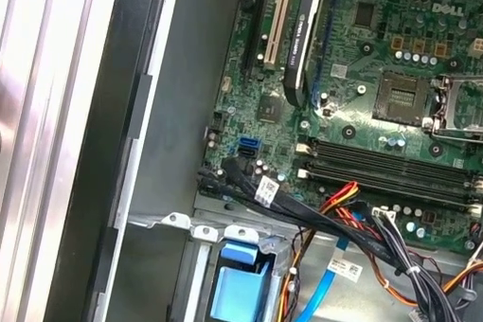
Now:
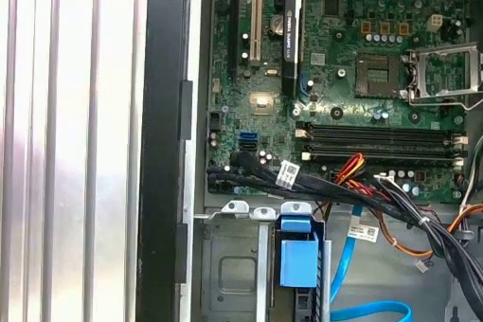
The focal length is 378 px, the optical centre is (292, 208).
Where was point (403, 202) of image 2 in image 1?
[395, 244]
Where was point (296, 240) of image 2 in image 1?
[239, 269]
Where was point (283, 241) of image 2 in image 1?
[222, 268]
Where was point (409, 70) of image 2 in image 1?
[439, 97]
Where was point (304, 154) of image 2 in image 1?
[301, 172]
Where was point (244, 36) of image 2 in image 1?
[264, 36]
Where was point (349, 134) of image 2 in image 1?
[358, 158]
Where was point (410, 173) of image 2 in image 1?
[418, 212]
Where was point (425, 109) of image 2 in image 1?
[450, 143]
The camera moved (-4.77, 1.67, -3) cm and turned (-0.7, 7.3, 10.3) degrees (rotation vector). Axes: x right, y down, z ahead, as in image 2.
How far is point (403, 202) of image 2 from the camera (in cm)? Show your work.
Match in image 1: (395, 244)
Lens distortion: small
With the camera's turn undone = (395, 244) rotated by (0.7, -7.3, -10.3) degrees = (349, 224)
Disparity in x = 349 - 403 = -54 px
Pixels from centre = 349 - 292 = 57 px
Depth = (focal length · move right - pixels from centre · move ahead) / disparity = (378 · (-4.77) - 57 · (-3)) / (-54) = (-1803.06 - (-171)) / (-54) = -1632.06 / (-54) = 30.2 cm
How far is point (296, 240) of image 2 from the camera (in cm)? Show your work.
Match in image 1: (239, 269)
Lens distortion: small
With the camera's turn undone = (239, 269) rotated by (0.7, -7.3, -10.3) degrees = (201, 279)
Disparity in x = 201 - 296 = -95 px
Pixels from centre = 201 - 292 = -91 px
Depth = (focal length · move right - pixels from centre · move ahead) / disparity = (378 · (-4.77) - (-91) · (-3)) / (-95) = (-1803.06 - 273) / (-95) = -2076.06 / (-95) = 21.9 cm
